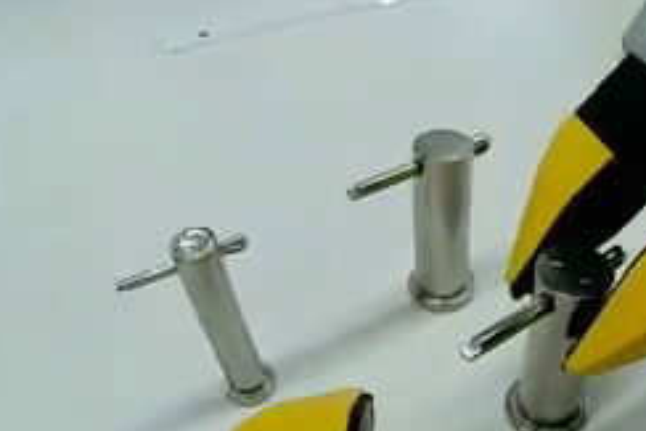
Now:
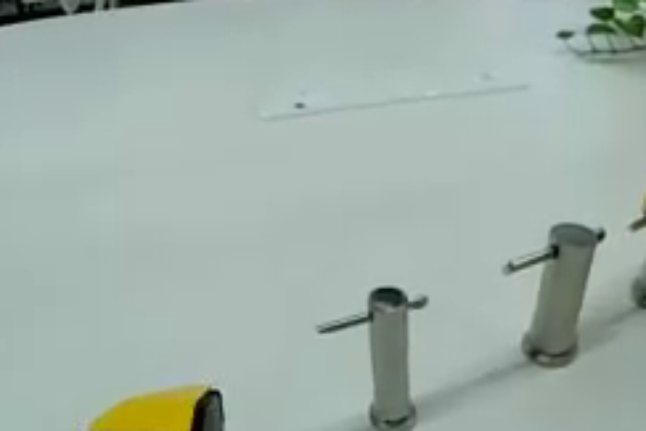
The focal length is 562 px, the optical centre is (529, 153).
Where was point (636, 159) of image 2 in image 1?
[570, 60]
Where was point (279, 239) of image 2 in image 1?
[157, 181]
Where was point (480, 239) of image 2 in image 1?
[375, 159]
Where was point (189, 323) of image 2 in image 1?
[57, 286]
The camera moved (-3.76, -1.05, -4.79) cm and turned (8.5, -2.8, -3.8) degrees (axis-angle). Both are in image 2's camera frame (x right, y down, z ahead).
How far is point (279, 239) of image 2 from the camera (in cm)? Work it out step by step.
In image 1: (157, 181)
Lens distortion: too large to triangulate
Estimated depth ≈ 29.2 cm
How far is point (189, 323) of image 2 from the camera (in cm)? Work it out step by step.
In image 1: (57, 286)
Lens distortion: too large to triangulate
Estimated depth ≈ 21.8 cm
